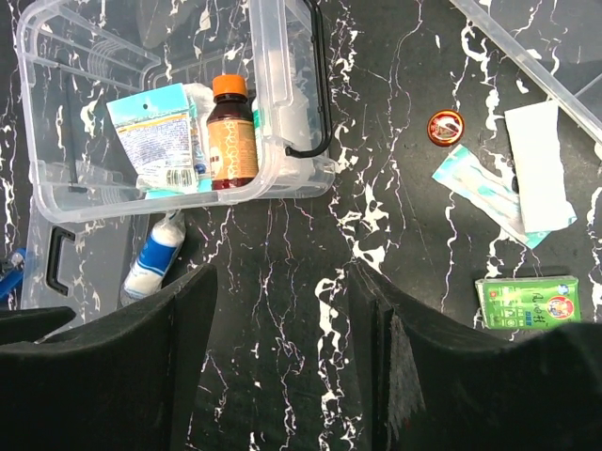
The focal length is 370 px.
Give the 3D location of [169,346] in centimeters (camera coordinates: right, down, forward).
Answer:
(-3.3, 2.9, 9.2)

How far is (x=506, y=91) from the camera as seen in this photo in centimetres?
26.0

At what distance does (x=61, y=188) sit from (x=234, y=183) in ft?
0.465

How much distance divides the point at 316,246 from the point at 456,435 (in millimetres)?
268

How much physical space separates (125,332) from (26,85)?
303 millimetres

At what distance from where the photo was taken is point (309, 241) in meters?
0.329

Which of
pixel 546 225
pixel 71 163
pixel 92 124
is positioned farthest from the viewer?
pixel 92 124

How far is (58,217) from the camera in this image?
28.0cm

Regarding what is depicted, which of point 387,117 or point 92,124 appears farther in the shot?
point 92,124

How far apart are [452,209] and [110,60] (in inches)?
13.20

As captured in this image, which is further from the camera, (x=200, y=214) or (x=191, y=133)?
(x=200, y=214)

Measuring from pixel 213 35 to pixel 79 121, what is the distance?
0.489 ft

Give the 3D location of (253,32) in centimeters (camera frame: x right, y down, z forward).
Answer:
(-2.6, -10.8, 20.2)

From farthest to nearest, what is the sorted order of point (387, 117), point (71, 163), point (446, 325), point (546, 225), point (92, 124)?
point (92, 124)
point (71, 163)
point (387, 117)
point (546, 225)
point (446, 325)

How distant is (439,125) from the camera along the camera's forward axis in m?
0.274

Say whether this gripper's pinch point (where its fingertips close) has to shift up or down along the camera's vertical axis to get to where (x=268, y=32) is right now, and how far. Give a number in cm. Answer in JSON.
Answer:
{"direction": "up", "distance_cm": 12.4}

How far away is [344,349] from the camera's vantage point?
1.061 feet

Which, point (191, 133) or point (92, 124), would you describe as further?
point (92, 124)

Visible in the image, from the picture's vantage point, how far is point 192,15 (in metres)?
0.364

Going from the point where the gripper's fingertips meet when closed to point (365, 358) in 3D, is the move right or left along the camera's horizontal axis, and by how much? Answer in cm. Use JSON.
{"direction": "right", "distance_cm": 2.8}

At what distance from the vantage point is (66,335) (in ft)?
0.248

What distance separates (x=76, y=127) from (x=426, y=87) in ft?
0.990

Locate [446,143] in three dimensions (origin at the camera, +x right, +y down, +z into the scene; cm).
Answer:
(10.8, -6.4, 27.4)

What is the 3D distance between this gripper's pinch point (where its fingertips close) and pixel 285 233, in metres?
0.190

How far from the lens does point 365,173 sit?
1.002 feet

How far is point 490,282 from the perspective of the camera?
25.7cm

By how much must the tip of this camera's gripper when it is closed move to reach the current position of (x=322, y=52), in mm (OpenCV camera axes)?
(22, -136, 98)
